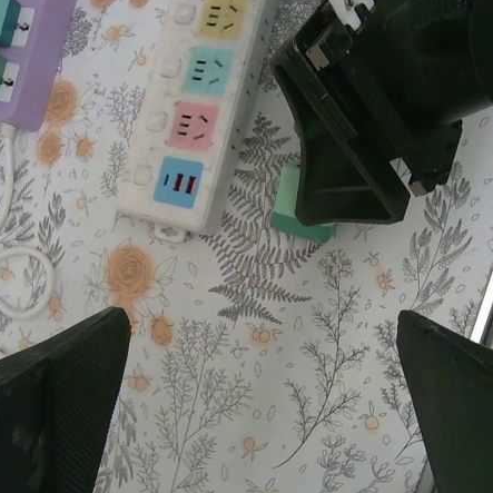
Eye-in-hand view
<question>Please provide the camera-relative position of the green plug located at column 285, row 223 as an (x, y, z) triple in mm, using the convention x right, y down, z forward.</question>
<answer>(20, -28, 305)</answer>
